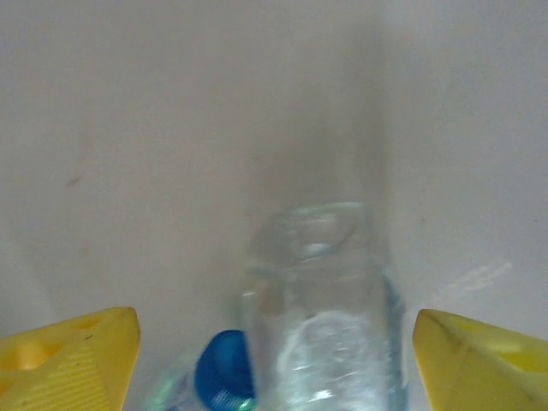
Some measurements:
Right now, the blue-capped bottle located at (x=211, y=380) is 5.8 cm from the gripper tips.
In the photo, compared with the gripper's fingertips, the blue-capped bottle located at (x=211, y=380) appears lower.
